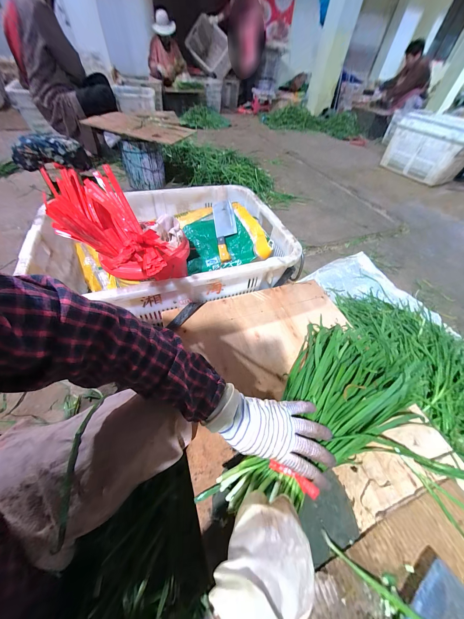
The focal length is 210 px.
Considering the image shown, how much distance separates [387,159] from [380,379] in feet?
7.294

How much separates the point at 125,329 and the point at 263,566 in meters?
0.264

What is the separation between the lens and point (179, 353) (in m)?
0.278

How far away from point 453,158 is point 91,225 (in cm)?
234.1

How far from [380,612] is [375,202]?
1.827 metres

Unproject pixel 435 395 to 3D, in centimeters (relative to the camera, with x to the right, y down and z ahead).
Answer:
(51.2, 21.8, 53.7)

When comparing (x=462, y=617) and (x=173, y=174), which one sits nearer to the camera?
(x=462, y=617)

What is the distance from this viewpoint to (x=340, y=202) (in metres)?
1.465

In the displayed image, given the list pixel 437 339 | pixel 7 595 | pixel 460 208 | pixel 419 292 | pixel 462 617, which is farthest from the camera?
pixel 460 208

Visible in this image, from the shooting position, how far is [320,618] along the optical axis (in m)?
0.258

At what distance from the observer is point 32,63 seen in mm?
1248

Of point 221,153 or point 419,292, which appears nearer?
point 419,292

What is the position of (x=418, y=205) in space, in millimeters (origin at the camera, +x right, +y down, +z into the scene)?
(1300, -728, 1484)

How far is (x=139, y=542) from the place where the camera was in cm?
33.7

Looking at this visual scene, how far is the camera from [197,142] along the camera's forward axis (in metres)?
1.384

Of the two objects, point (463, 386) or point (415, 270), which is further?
point (415, 270)

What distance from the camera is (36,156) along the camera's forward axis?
110.8cm

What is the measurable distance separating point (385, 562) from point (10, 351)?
1.675ft

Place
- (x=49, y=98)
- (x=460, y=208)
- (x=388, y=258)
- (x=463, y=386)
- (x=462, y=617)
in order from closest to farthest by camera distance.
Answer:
(x=462, y=617), (x=463, y=386), (x=388, y=258), (x=49, y=98), (x=460, y=208)

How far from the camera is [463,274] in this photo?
104.5 centimetres

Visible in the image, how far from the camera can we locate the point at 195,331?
0.511m

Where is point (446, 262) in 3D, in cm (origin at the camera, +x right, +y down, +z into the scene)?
(111.4, -24.4, 110.6)

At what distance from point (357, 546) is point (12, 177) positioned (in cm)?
212.8
